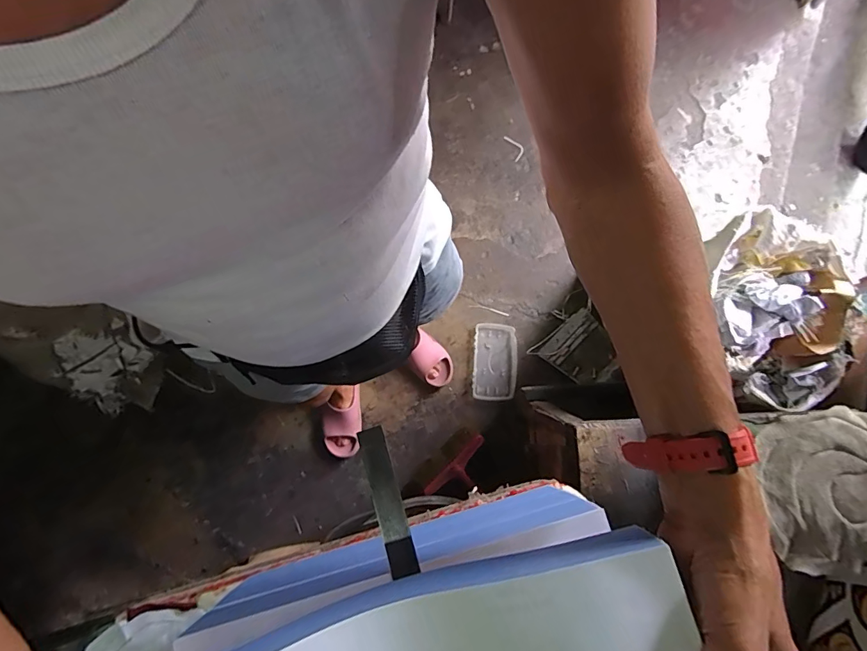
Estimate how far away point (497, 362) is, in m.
1.41
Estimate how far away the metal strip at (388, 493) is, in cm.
35.9
